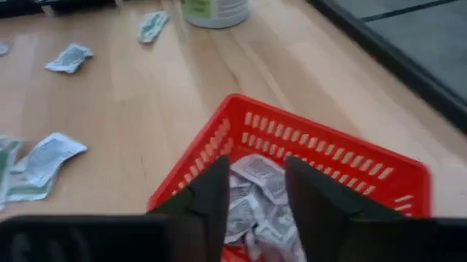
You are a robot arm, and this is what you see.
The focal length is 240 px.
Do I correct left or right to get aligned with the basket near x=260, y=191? Right
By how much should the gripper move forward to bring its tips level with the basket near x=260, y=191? 0.078 meters
